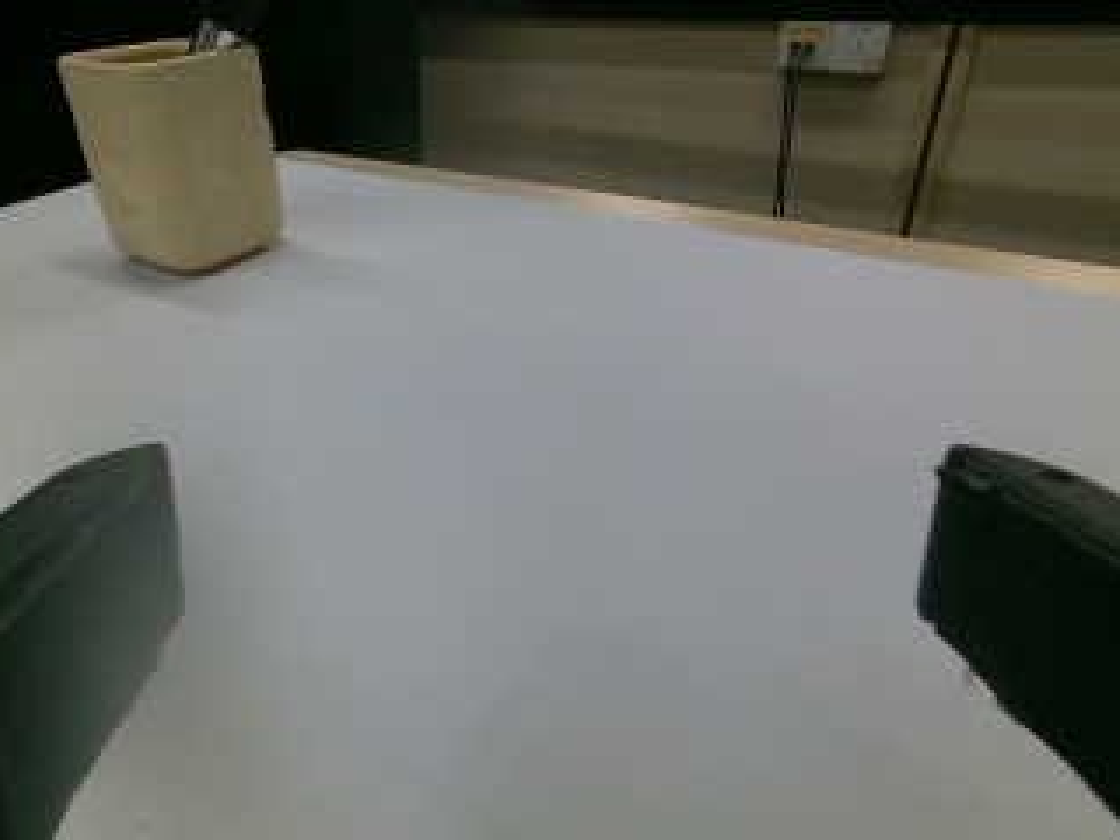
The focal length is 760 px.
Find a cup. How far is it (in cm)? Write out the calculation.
Position in the image: (166, 106)
Opposite edges: (92, 171), (271, 139)
Span in the image = √((271 - 92)² + (171 - 139)²) = 182 px
Real span ≈ 9.6 cm
Depth = focal length × real span / span in the image = 760 × 9.6 / 182 = 40.1 cm
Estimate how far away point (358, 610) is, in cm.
20.6
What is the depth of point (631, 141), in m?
1.545
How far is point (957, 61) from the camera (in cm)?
120.8
